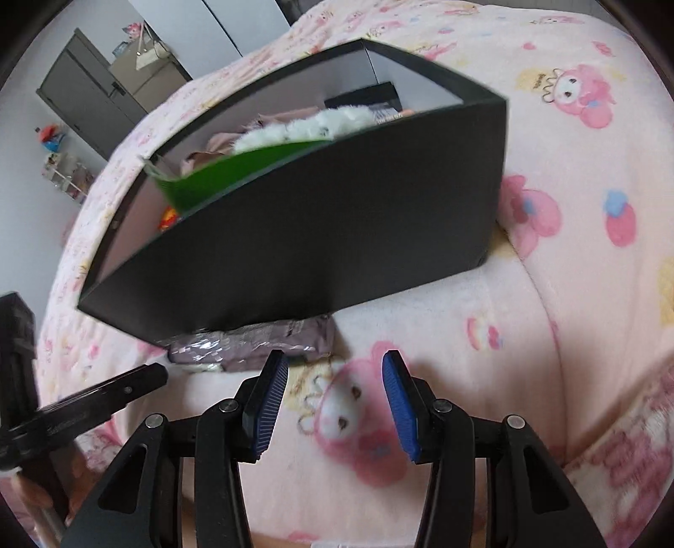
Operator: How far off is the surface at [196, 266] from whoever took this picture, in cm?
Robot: 11.5 cm.
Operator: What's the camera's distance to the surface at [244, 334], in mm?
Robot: 157 mm.
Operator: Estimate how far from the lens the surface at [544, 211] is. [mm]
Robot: 117 mm.
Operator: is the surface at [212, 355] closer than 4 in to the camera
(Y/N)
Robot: N.
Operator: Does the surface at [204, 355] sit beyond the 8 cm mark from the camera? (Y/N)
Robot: Y.
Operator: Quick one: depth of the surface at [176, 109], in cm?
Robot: 62.5 cm.
